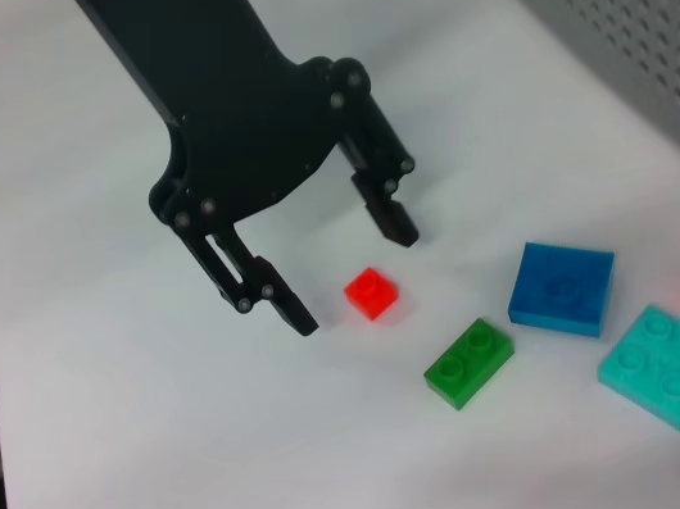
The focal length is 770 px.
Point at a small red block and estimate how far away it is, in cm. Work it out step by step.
Pixel: (370, 291)
Edge pixels: (356, 276), (386, 306)
Size in the image = √((386 - 356)² + (306 - 276)²) = 42 px
Physical size ≈ 1.7 cm
Depth = focal length × physical size / size in the image = 770 × 1.7 / 42 = 31.2 cm
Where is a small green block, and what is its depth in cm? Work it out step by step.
Pixel: (462, 371)
Edge pixels: (439, 393), (499, 332)
Size in the image = √((499 - 439)² + (393 - 332)²) = 86 px
Physical size ≈ 3.2 cm
Depth = focal length × physical size / size in the image = 770 × 3.2 / 86 = 28.7 cm
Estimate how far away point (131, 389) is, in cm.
34.5
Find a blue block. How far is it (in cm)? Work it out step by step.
Pixel: (561, 287)
Edge pixels: (553, 328), (568, 249)
Size in the image = √((568 - 553)² + (328 - 249)²) = 80 px
Physical size ≈ 3.2 cm
Depth = focal length × physical size / size in the image = 770 × 3.2 / 80 = 30.8 cm
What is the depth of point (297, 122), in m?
0.271
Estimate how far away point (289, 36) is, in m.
0.452
